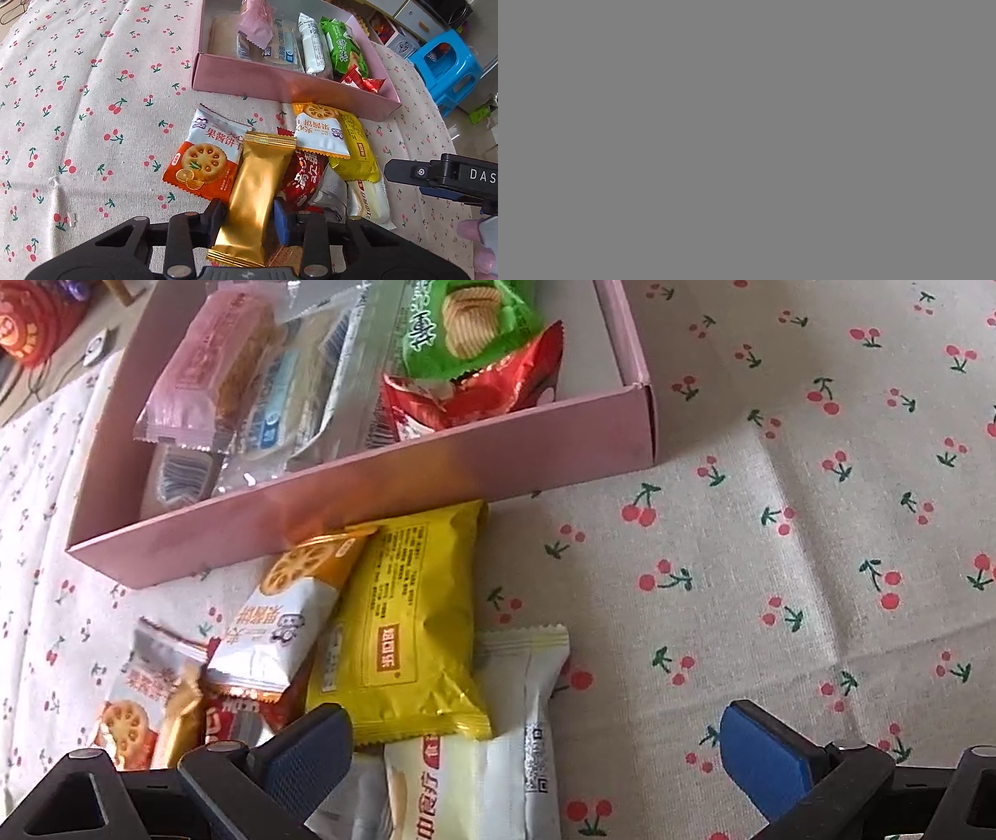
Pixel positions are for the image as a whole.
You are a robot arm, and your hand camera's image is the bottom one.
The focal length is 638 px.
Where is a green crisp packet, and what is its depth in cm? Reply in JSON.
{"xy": [474, 293], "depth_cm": 23.2}
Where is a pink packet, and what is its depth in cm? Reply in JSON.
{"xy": [212, 363], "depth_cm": 25.0}
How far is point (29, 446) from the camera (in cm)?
36.3
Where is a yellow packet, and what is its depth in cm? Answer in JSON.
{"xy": [415, 625], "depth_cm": 18.7}
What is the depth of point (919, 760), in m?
0.160
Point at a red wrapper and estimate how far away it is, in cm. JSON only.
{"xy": [474, 388], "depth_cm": 21.9}
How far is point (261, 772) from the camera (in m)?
0.090
